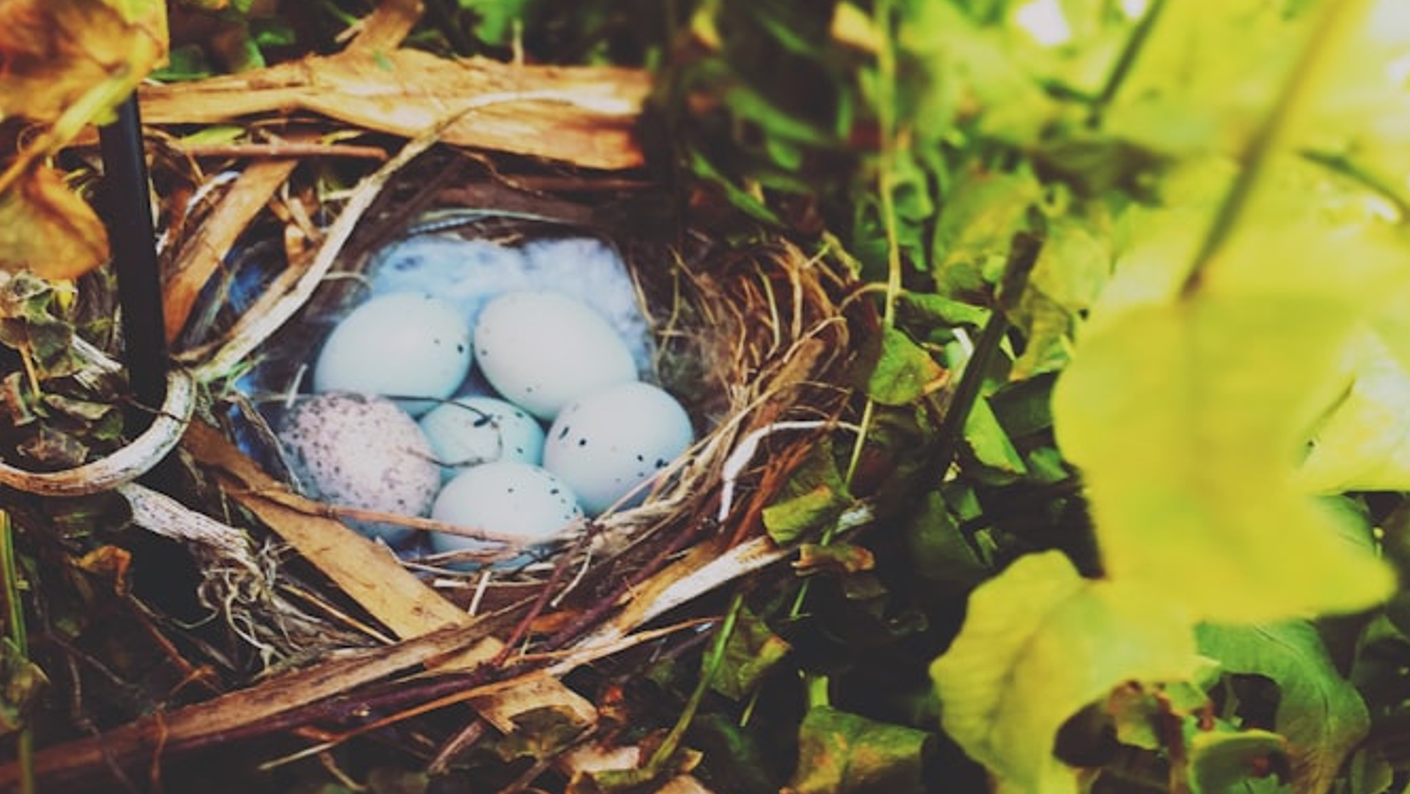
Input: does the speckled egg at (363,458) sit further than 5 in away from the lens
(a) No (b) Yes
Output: (b)
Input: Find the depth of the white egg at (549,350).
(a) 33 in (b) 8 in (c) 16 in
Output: (b)
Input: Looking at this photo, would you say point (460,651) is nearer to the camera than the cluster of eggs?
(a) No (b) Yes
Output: (b)
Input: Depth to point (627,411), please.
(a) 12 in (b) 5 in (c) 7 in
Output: (c)
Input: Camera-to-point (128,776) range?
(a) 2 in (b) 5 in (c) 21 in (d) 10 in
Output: (b)
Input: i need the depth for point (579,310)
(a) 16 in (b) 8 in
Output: (b)
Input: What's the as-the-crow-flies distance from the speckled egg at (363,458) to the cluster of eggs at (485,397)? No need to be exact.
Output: 1 in
